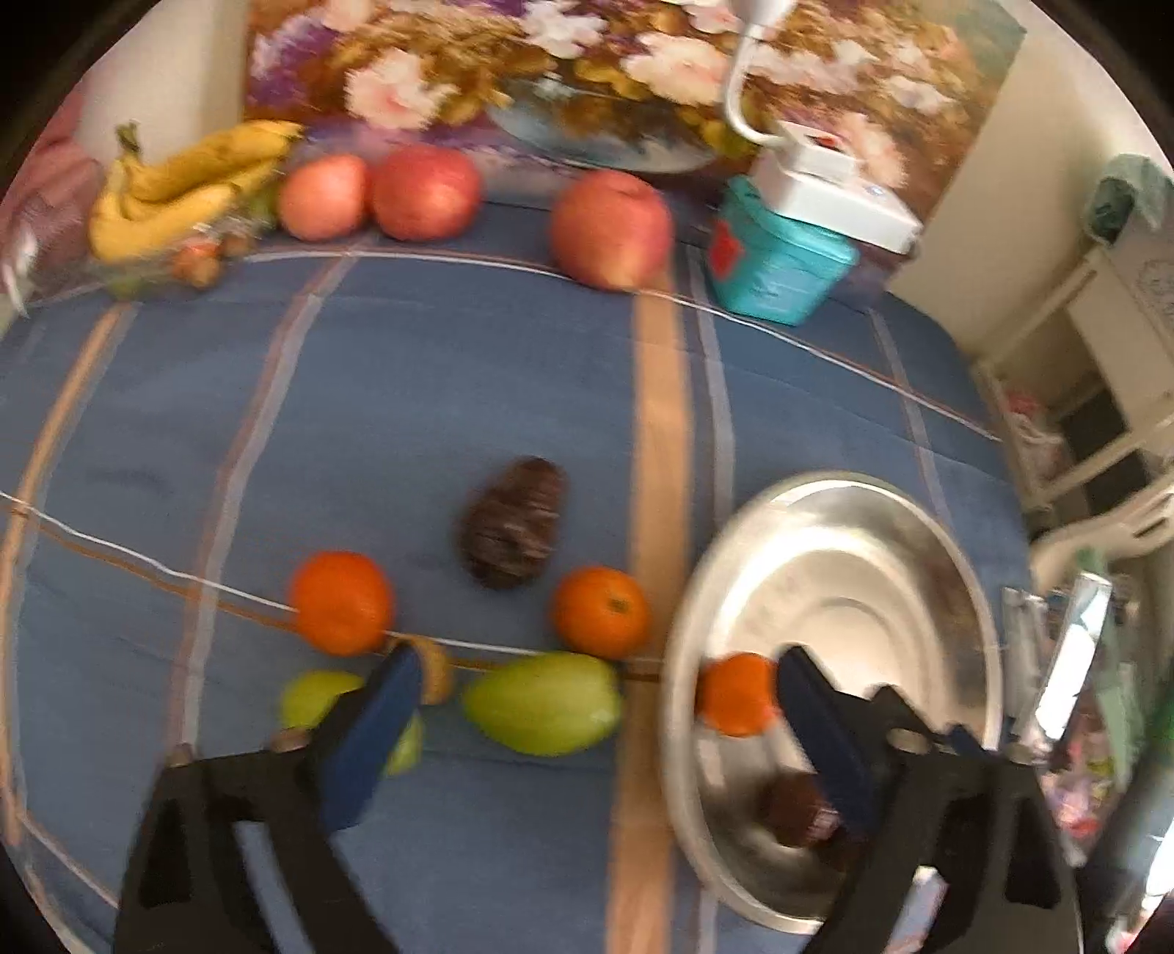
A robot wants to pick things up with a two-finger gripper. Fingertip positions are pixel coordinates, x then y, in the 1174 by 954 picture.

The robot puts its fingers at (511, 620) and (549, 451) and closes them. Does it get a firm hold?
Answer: Yes

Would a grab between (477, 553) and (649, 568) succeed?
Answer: No

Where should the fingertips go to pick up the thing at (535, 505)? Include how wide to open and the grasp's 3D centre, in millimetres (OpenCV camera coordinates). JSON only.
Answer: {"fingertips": [[445, 504], [578, 544]], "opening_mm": 57, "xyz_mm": [-33, 4, 180]}

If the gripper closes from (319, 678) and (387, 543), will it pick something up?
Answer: Yes

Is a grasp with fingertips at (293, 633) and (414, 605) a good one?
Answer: Yes

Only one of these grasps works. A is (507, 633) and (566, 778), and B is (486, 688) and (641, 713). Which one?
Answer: A

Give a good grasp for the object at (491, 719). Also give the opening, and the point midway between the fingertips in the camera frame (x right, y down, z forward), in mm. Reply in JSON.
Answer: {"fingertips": [[536, 627], [541, 780]], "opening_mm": 59, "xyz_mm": [-20, 70, 155]}

